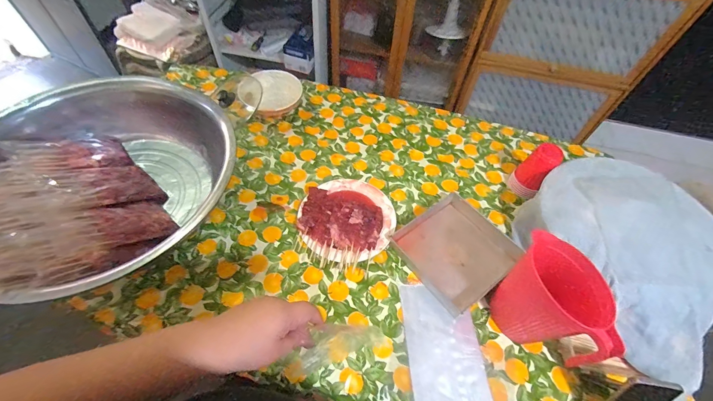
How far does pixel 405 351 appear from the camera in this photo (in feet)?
2.109

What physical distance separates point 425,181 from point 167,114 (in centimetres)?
75.5

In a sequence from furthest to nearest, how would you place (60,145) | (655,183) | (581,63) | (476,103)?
(476,103)
(581,63)
(60,145)
(655,183)

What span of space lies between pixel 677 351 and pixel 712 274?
17.0 centimetres

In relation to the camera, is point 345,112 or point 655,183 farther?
point 345,112

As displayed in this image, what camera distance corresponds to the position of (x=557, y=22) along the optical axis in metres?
1.030

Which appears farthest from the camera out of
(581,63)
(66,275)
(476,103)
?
(476,103)

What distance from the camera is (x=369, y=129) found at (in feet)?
3.314

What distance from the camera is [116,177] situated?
0.764m

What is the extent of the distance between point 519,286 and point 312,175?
1.931ft

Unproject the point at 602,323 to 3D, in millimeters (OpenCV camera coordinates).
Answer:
(383, 190, 476)

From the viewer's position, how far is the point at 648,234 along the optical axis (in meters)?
0.640

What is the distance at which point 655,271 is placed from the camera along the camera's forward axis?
1.994ft

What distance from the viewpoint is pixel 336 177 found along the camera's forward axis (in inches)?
35.33

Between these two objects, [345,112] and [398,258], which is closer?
[398,258]

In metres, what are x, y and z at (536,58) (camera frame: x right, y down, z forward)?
(0.669, -0.529, 1.138)

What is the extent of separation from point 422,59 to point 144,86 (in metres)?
1.007

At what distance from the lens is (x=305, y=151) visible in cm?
94.3

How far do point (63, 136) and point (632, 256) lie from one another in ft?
4.519

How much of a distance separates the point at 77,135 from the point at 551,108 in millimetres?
1633

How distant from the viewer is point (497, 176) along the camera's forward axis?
92.3cm

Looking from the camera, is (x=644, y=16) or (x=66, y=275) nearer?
(x=66, y=275)

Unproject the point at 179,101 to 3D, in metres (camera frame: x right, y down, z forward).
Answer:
(-0.487, -0.273, 0.844)
